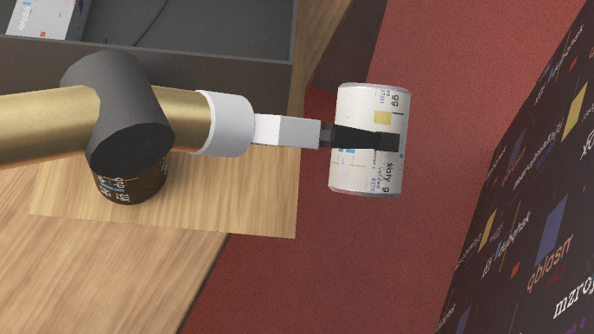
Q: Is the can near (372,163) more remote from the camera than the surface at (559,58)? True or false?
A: False.
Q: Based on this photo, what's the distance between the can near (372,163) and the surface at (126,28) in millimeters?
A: About 473 mm.
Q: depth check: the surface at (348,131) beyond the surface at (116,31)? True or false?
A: False.
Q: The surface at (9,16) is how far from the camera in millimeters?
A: About 990 mm.
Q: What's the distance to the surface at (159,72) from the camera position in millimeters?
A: About 801 mm.
